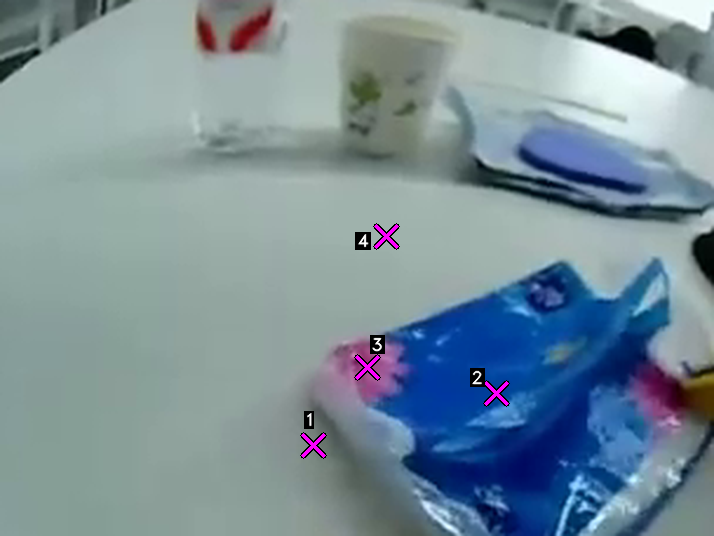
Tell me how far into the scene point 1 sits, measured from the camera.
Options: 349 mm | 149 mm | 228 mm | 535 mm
149 mm
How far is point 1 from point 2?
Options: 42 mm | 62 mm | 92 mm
62 mm
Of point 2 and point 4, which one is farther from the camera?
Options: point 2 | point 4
point 4
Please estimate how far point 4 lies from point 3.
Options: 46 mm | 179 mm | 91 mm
91 mm
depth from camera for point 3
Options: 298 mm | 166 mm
166 mm
